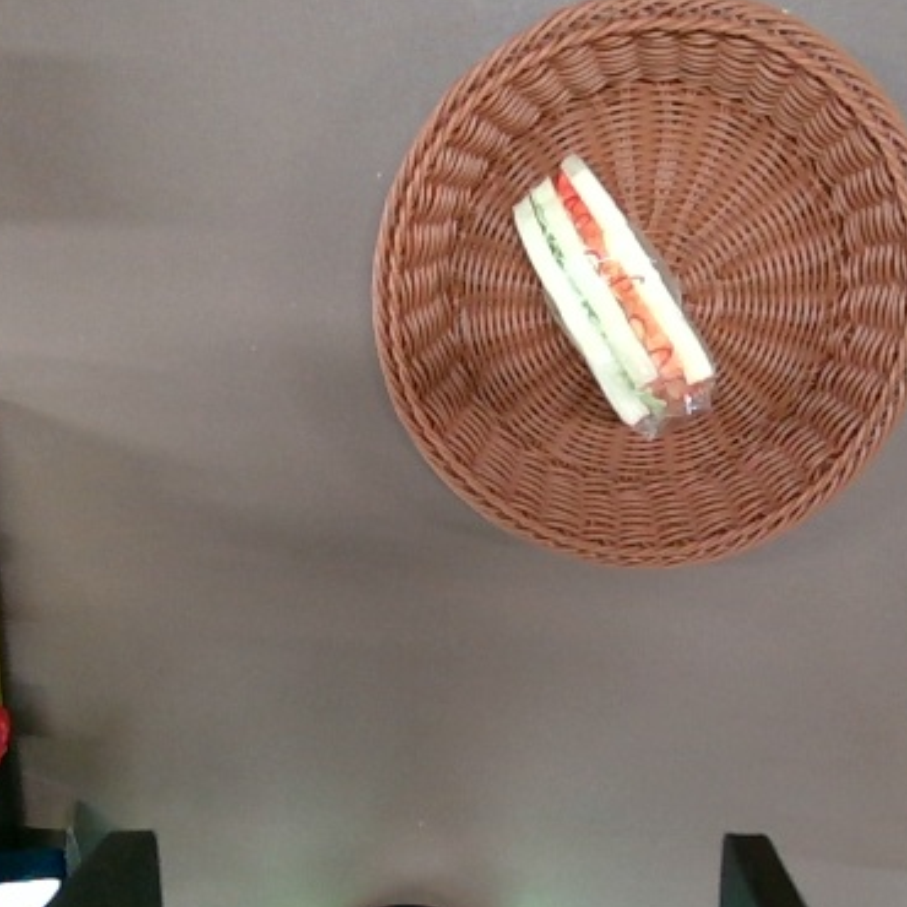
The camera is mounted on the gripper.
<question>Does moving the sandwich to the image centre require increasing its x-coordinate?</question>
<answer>no</answer>
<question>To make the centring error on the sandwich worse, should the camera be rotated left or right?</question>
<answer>left</answer>
